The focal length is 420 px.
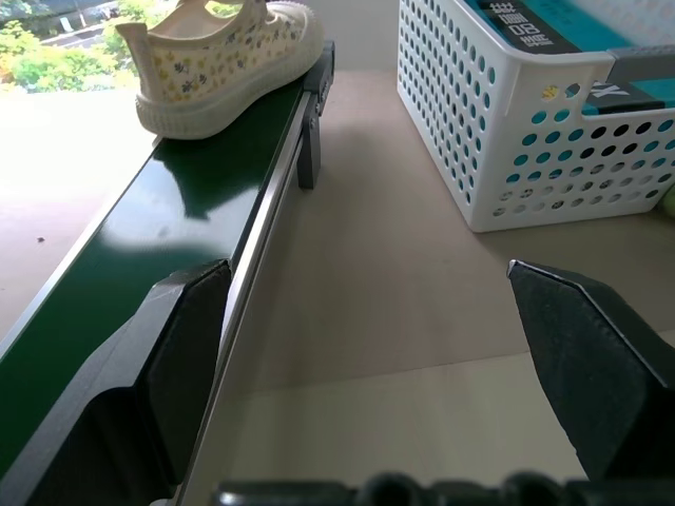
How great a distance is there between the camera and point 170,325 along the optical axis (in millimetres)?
68

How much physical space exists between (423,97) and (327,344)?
23.4cm

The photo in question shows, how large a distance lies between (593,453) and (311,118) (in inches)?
10.65

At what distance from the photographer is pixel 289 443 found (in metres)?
0.20

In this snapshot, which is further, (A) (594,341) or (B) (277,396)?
(B) (277,396)

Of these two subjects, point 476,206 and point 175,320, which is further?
point 476,206

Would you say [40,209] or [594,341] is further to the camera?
[40,209]

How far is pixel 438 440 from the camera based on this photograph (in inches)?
7.88

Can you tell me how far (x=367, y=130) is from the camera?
40.0cm

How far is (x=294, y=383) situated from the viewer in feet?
0.73

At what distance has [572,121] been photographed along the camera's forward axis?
223 mm

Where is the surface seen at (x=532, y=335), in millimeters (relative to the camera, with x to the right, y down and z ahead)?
(44, 18, 93)

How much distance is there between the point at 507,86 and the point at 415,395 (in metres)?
0.16

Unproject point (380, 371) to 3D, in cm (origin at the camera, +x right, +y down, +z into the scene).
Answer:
(2.3, 6.3, 22.7)

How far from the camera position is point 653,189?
0.28 m

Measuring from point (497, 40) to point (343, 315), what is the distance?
0.557 feet

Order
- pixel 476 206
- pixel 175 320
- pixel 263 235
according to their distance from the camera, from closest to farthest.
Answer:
pixel 175 320 → pixel 263 235 → pixel 476 206

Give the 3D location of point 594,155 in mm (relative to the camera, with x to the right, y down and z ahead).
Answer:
(155, -61, 247)

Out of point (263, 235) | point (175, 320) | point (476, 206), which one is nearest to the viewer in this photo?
point (175, 320)

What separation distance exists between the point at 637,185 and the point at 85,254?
1.088ft

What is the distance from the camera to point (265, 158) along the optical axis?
24.5 cm

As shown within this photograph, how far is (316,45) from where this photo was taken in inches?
11.98

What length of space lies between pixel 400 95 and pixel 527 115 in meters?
0.24
